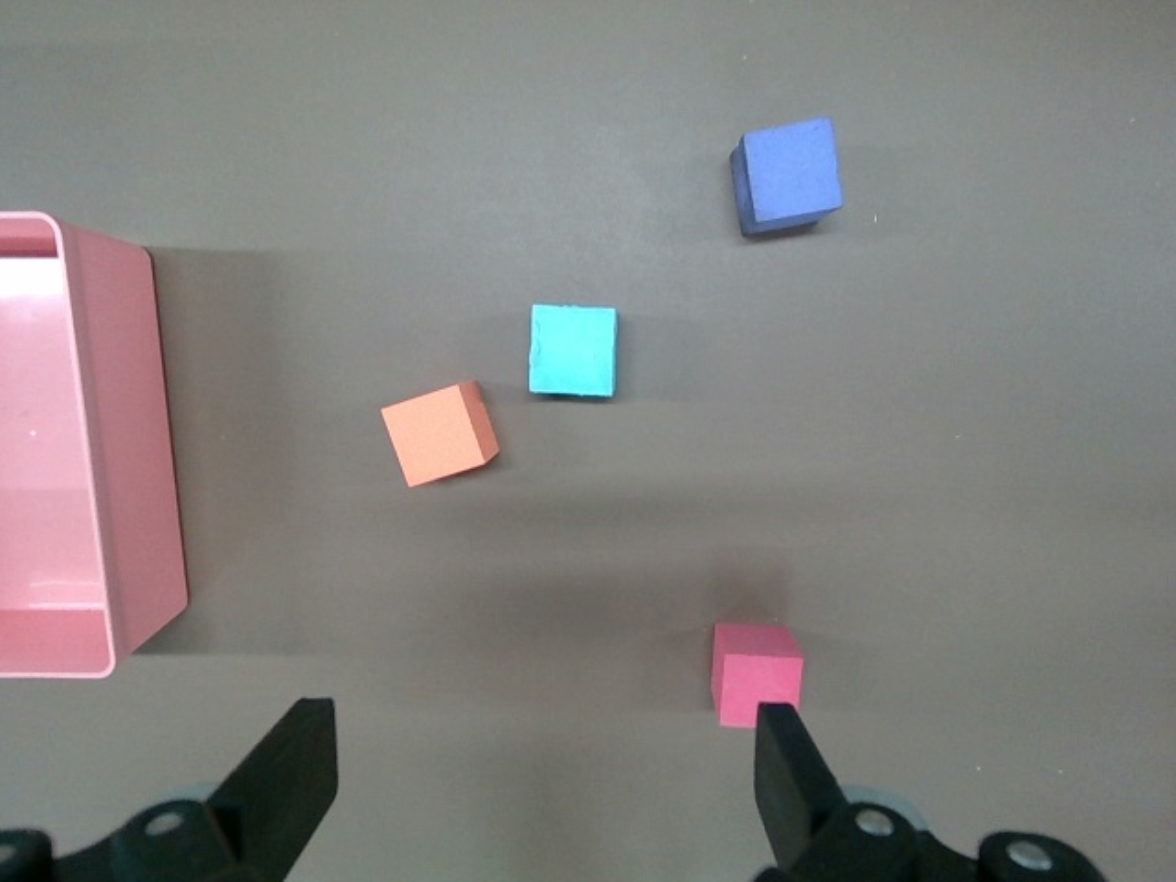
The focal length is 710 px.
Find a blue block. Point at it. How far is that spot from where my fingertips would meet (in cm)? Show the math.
Where the fingertips would meet: at (549, 718), depth ≈ 16.4 cm
Blue block: at (785, 164), depth ≈ 46.8 cm
Forward = object depth - fingertip depth = 46.8 - 16.4 = 30.4 cm
Right of the fingertips ≈ 13.7 cm
Down from the fingertips ≈ -25.0 cm
Straight-line distance = sqrt(forward^2 + right^2 + down^2) = sqrt(30.4^2 + 13.7^2 + (-25.0)^2) = 41.7 cm
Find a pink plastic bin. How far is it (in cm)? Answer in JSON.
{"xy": [83, 568], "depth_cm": 59.7}
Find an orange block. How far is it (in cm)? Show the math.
Location: (443, 432)
Edge pixels: (396, 449), (488, 418)
Size in the image = sqrt((488 - 396)^2 + (449 - 418)^2) = 97 px
Real size ≈ 7.2 cm
Depth = focal length * real size / size in the image = 710 * 7.2 / 97 = 52.7 cm
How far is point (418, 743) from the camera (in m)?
0.61
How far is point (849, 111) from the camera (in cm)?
51.7
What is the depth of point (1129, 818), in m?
0.59
